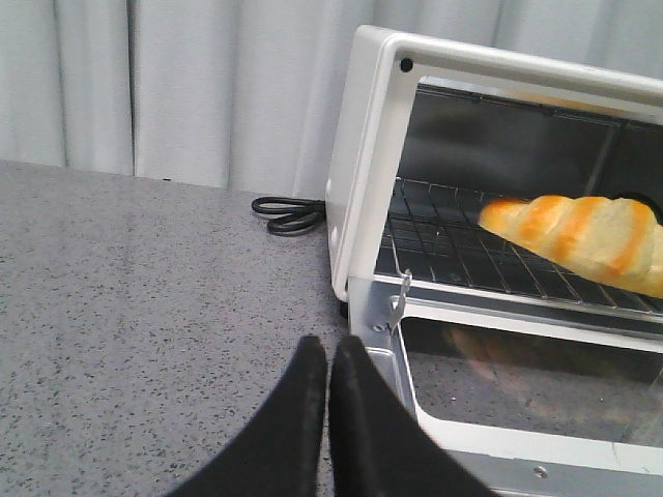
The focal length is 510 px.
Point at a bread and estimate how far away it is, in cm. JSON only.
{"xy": [606, 240], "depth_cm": 32.5}
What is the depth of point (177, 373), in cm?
31.0
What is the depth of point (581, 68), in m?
0.305
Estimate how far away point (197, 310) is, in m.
0.375
